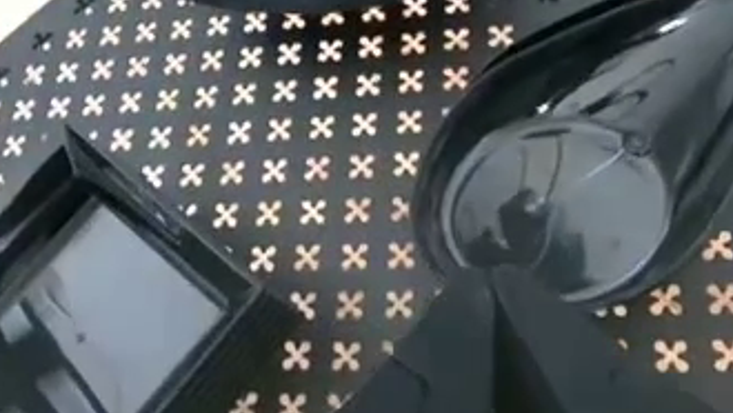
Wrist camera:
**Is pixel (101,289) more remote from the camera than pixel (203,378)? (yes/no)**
Yes

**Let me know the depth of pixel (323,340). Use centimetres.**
Roughly 16.2 centimetres from the viewpoint.

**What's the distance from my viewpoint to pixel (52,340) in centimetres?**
Pixel (52,340) sits about 16.8 centimetres away.

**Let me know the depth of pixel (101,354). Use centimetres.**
Around 16.5 centimetres.

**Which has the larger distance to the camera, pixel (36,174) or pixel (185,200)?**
Pixel (185,200) is farther.

